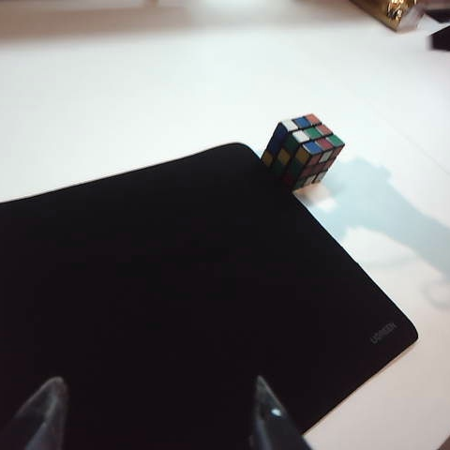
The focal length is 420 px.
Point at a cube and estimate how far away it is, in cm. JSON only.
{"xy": [302, 149], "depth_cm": 45.4}
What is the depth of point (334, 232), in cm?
46.6
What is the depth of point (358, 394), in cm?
35.3
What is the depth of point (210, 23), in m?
0.71
